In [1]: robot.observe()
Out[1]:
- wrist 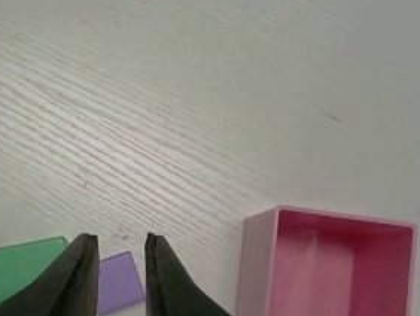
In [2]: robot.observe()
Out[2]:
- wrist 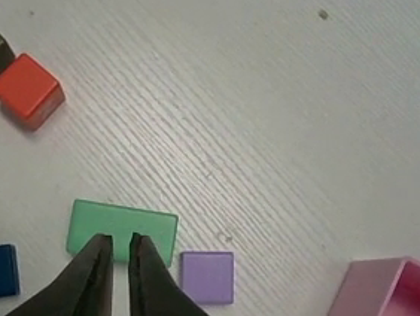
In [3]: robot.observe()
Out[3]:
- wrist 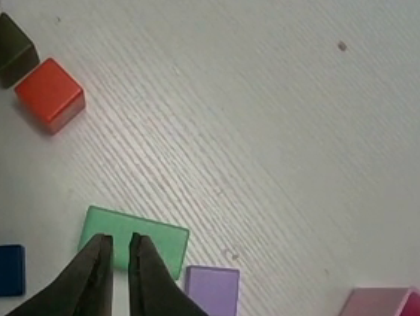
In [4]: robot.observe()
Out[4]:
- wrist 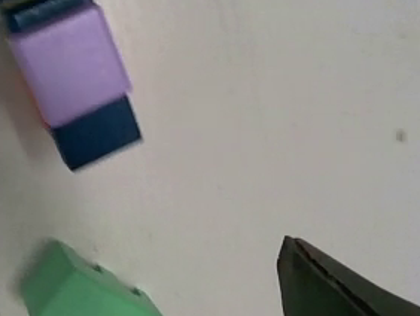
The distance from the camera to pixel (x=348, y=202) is 33.3 centimetres.
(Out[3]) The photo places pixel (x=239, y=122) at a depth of 37.9 centimetres.
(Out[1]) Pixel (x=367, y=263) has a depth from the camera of 35.4 centimetres.
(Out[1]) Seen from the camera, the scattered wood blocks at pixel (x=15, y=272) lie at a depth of 30.9 centimetres.
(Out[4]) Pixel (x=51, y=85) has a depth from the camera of 17.9 centimetres.
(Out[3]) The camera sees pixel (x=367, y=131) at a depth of 39.2 centimetres.
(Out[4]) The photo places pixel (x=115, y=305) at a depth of 24.7 centimetres.
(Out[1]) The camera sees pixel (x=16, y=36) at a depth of 36.1 centimetres.
